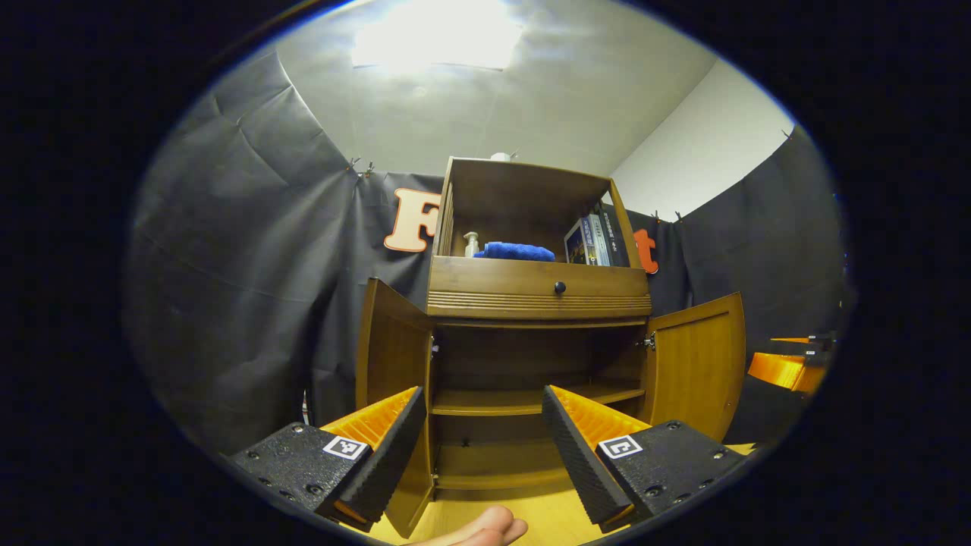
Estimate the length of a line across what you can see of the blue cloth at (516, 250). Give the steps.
Actual size ≈ 17.1 cm
Opposite edges: (484, 249), (553, 253)
Size in pixels = √((553 − 484)² + (253 − 249)²) = 69 px
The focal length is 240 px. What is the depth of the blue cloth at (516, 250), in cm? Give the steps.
Distance from the camera = focal length × actual size ÷ size in pixels = 240 × 17.1 ÷ 69 = 59.5 cm
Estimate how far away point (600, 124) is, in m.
1.72
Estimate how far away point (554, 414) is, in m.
0.12
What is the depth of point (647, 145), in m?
1.71
